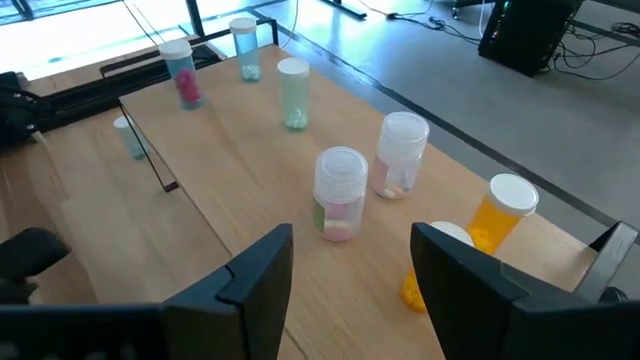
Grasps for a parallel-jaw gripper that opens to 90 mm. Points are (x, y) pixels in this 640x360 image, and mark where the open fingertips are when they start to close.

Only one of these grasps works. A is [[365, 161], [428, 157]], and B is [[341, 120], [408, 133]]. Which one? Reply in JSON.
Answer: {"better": "A", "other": "slips"}

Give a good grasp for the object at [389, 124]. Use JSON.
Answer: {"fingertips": [[361, 149], [435, 166]]}

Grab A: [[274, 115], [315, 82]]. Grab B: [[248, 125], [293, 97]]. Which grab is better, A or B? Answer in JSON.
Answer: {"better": "A", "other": "finger_hits_object"}

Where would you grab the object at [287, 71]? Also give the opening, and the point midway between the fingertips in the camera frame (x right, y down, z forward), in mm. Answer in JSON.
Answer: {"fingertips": [[268, 98], [321, 96]], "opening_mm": 47, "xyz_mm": [-28, -74, 289]}

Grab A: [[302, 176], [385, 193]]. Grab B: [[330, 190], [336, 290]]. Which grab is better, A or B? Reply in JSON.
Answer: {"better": "A", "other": "finger_hits_object"}

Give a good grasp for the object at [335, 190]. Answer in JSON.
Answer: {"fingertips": [[298, 193], [380, 201]]}

